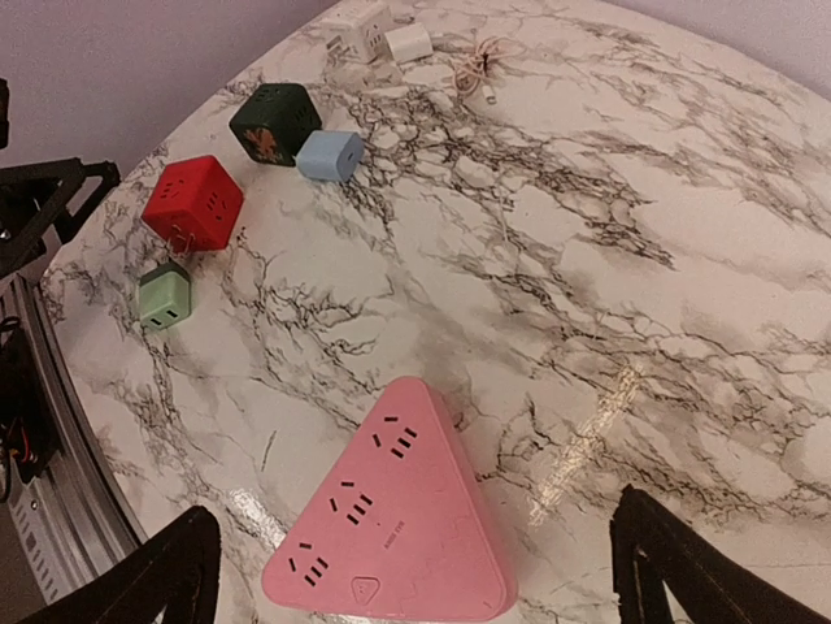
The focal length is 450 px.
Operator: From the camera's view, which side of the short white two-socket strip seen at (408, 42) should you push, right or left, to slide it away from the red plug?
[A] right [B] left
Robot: B
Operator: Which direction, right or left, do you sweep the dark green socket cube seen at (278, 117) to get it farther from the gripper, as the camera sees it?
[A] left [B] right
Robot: A
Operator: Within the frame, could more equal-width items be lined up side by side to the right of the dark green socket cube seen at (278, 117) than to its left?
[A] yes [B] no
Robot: A
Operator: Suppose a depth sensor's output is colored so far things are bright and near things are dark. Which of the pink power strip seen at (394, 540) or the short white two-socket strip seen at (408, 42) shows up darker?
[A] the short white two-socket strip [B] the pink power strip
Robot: B
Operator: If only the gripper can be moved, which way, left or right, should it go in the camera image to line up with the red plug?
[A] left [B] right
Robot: A
